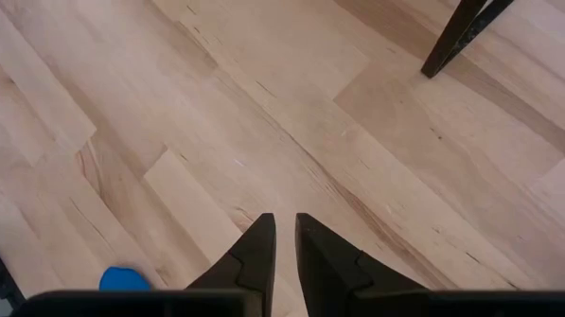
Image vertical correction to aim the fingers at the shelf leg at x=456, y=35 = Up.
side offset from the fingertips to the shelf leg at x=456, y=35 = Right: 11cm.
fingertips to the shelf leg at x=456, y=35 along approach axis = 10cm.
